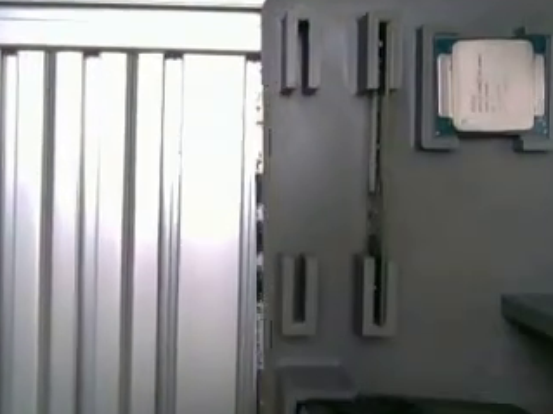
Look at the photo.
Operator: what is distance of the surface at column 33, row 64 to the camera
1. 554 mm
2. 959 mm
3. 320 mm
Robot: 3
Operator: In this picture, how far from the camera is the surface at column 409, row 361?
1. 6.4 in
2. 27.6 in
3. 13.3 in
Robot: 3
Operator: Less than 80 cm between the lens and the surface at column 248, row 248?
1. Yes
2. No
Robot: 1
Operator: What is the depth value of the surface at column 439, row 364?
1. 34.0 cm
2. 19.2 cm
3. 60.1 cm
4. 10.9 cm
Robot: 1
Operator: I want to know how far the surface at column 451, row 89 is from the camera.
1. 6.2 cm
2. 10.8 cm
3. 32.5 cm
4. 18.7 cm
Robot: 3
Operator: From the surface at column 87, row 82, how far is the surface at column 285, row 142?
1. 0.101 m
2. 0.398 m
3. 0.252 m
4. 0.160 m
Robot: 1
